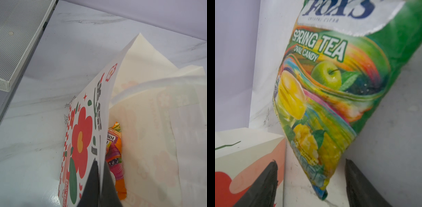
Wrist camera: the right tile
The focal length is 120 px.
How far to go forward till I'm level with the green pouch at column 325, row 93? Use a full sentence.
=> The forward distance from the fingertips along the gripper's pointing direction to the green pouch at column 325, row 93 is 1.2 cm.
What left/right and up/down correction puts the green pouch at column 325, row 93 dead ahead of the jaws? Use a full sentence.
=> Getting the TCP in line with the green pouch at column 325, row 93 takes 1.2 cm to the right and 5.5 cm up.
